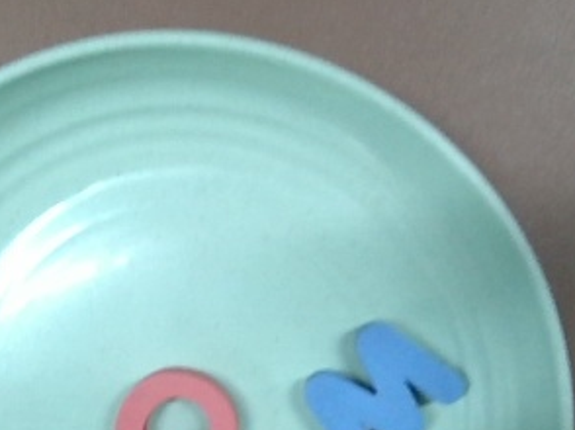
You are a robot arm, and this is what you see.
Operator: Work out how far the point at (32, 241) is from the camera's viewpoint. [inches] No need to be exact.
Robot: 8in
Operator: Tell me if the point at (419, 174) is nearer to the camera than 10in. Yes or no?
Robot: yes
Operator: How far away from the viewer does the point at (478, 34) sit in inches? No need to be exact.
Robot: 9in
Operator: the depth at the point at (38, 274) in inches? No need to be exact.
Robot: 8in
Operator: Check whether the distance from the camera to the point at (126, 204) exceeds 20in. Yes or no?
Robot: no
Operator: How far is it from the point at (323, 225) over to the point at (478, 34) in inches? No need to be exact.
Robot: 3in
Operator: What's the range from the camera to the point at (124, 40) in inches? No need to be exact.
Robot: 7in
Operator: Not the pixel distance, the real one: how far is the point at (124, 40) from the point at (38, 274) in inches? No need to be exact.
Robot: 3in
